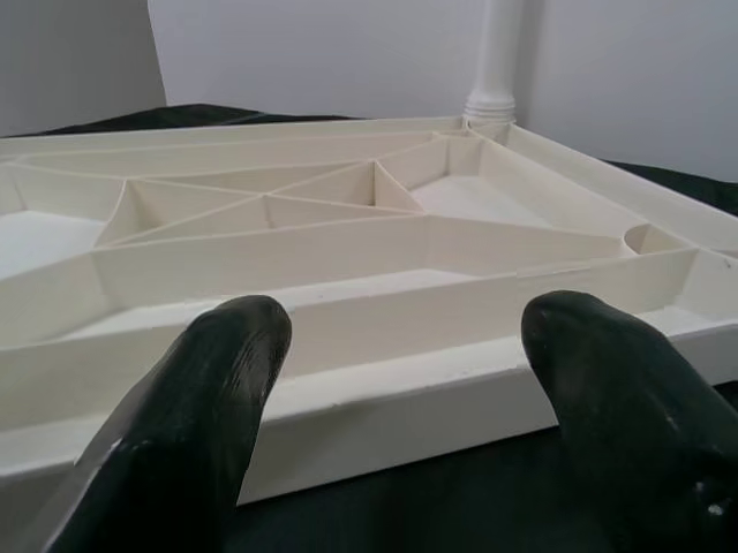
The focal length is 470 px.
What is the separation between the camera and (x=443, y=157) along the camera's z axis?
1.378 ft

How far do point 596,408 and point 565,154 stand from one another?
343mm

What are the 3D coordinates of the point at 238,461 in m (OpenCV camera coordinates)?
(-0.020, 0.030, 0.072)

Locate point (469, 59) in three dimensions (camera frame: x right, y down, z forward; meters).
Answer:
(0.095, -0.199, 0.437)

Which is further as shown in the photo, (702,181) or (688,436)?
(702,181)

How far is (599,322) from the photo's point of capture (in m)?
0.077

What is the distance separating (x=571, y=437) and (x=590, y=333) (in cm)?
1.9

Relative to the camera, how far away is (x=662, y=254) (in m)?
0.190

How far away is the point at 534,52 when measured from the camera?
0.411 meters

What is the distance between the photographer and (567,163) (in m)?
0.366

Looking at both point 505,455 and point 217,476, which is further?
point 505,455

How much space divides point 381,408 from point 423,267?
11.6cm

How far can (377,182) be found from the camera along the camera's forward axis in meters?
0.312

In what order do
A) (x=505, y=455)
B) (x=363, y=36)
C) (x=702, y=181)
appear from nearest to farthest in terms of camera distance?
1. (x=505, y=455)
2. (x=702, y=181)
3. (x=363, y=36)

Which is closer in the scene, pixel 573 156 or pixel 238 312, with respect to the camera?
pixel 238 312

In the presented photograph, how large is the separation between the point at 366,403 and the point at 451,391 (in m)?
0.025

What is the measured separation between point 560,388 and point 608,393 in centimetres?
1.6

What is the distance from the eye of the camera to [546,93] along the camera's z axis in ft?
1.353

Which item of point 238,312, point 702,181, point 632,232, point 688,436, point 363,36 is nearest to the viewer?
point 688,436

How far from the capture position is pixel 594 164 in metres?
0.337

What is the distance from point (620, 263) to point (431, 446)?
10.6 cm

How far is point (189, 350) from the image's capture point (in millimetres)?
69

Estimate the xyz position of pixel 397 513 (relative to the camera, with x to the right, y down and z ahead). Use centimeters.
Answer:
(0.8, 7.1, 13.6)
